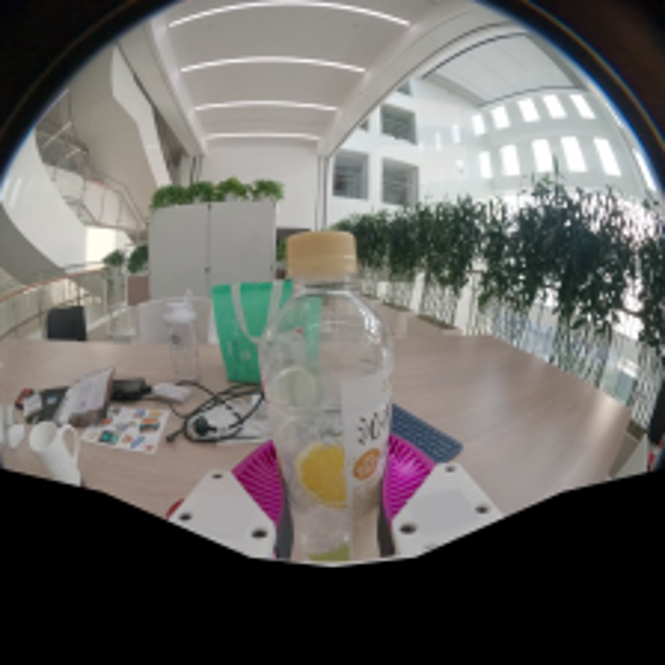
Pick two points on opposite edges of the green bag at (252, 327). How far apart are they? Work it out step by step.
Physical span ≈ 24.3 cm
Opposite edges: (250, 282), (256, 380)
Apparent span = √((256 − 250)² + (380 − 282)²) = 98 px
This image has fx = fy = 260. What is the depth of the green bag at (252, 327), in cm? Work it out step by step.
Distance from the camera = focal length × physical span / apparent span = 260 × 24.3 / 98 = 64.5 cm
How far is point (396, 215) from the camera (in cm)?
352.5
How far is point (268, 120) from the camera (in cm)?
558.0
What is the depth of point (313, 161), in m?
7.104
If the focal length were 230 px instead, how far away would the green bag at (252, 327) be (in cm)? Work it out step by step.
Distance from the camera = focal length × physical span / apparent span = 230 × 24.3 / 98 = 57.0 cm
